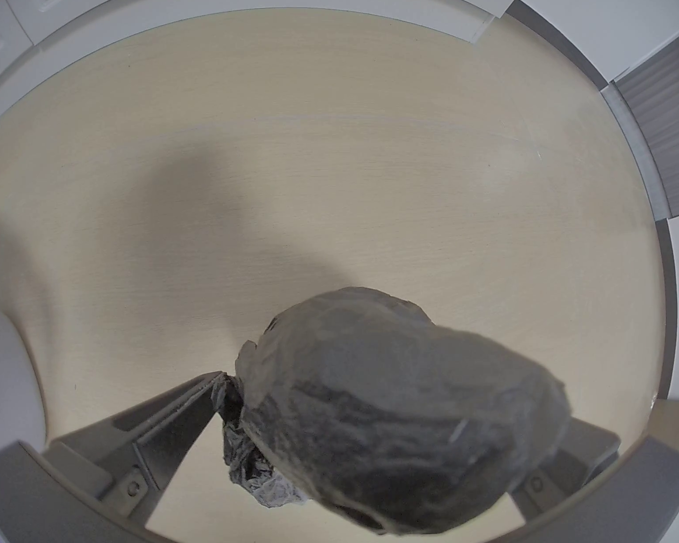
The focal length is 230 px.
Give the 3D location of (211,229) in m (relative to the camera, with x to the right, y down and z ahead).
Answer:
(-0.103, -0.033, 0.165)

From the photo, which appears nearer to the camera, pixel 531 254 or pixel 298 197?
pixel 298 197

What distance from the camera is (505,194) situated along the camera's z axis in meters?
0.238

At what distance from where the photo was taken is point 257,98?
18.6 cm

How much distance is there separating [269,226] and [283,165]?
57 millimetres

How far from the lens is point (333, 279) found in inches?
7.13

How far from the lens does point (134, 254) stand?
0.148 meters

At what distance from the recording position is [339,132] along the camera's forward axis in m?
0.199

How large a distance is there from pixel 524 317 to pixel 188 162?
390 mm

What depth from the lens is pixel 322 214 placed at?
0.609 ft

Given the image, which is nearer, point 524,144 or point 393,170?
point 393,170

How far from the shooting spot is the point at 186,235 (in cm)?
16.0

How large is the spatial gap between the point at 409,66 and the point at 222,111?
0.833ft

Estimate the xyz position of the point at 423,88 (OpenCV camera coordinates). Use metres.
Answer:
(0.111, -0.235, 0.234)

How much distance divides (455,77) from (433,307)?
34.1 cm

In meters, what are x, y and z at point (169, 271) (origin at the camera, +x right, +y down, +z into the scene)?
(-0.136, 0.001, 0.154)

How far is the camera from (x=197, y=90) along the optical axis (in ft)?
0.570

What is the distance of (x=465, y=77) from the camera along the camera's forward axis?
0.261 meters

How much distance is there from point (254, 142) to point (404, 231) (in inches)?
6.22

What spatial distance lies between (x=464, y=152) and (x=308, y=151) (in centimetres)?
18.3

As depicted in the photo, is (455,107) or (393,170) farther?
(455,107)

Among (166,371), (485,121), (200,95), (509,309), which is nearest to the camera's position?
(166,371)

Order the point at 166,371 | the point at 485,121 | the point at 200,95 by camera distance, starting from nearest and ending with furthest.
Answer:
the point at 166,371, the point at 200,95, the point at 485,121
